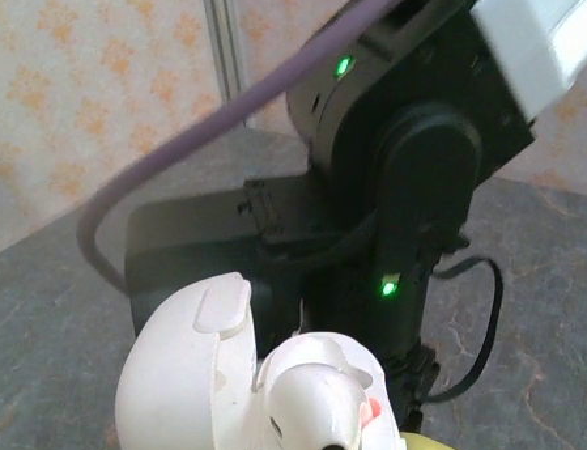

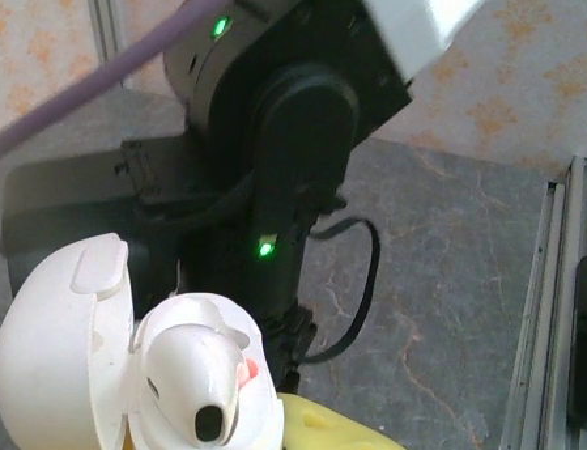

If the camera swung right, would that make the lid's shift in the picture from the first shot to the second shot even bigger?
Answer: yes
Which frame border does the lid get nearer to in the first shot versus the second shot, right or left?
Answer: right
